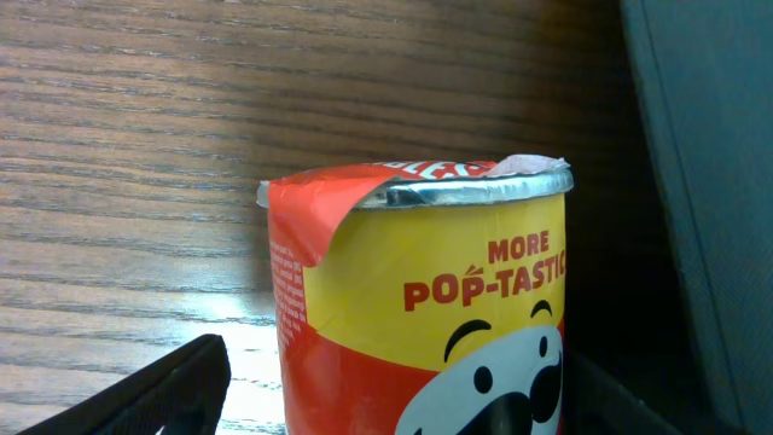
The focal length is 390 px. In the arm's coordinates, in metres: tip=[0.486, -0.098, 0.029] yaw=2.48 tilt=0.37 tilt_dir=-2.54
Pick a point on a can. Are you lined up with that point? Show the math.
Can: at (423, 303)
Going straight down, the gripper lands at: (385, 356)
Gap right in the picture ≈ 0.004 m
Gap up in the picture ≈ 0.023 m
Picture right, in the arm's axes = (cos(yaw), sin(yaw)) = (cos(2.48), sin(2.48)) = (-0.789, 0.614)
Picture up, in the arm's axes = (-sin(yaw), cos(yaw)) = (-0.614, -0.789)
Move = gap right × picture right + gap up × picture up = 0.004 × (-0.789, 0.614) + 0.023 × (-0.614, -0.789) = (-0.017, -0.016) m
New position = tip + move = (0.486, -0.098) + (-0.017, -0.016) = (0.469, -0.114) m
Distance to move = √((-0.017)² + (-0.016)²) = 0.023 m
Lined up (within 0.02 m)? 0.023 ≥ 0.02, so no
